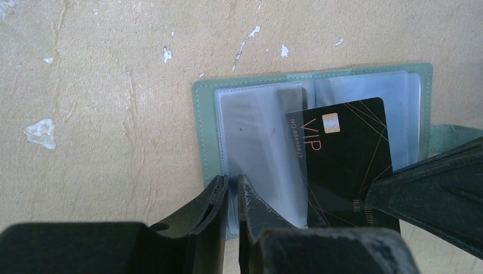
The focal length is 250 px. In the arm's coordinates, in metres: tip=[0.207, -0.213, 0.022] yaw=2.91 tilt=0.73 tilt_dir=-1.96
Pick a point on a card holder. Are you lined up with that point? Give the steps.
Card holder: pixel (256, 142)
Going straight down, the gripper lands at: (230, 175)
Offset right in the image ≈ 0.016 m
Offset up in the image ≈ 0.022 m
Image right, in the arm's axes = (cos(yaw), sin(yaw)) = (cos(2.91), sin(2.91)) = (-0.973, 0.230)
Image up, in the arm's axes = (-sin(yaw), cos(yaw)) = (-0.230, -0.973)
Move = offset right × image right + offset up × image up = 0.016 × (-0.973, 0.230) + 0.022 × (-0.230, -0.973) = (-0.021, -0.018) m
New position = tip + move = (0.207, -0.213) + (-0.021, -0.018) = (0.186, -0.231) m
Length of the move = √((-0.021)² + (-0.018)²) = 0.028 m
Lined up (within 0.02 m)? 0.028 ≥ 0.02, so no
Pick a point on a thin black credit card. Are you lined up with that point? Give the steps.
Thin black credit card: pixel (347, 154)
Going straight down, the gripper lands at: (230, 175)
Offset right in the image ≈ 0.065 m
Offset up in the image ≈ 0.017 m
Image right, in the arm's axes = (cos(yaw), sin(yaw)) = (cos(2.91), sin(2.91)) = (-0.973, 0.230)
Image up, in the arm's axes = (-sin(yaw), cos(yaw)) = (-0.230, -0.973)
Move = offset right × image right + offset up × image up = 0.065 × (-0.973, 0.230) + 0.017 × (-0.230, -0.973) = (-0.067, -0.002) m
New position = tip + move = (0.207, -0.213) + (-0.067, -0.002) = (0.140, -0.215) m
Length of the move = √((-0.067)² + (-0.002)²) = 0.067 m
Lined up (within 0.02 m)? 0.067 ≥ 0.02, so no
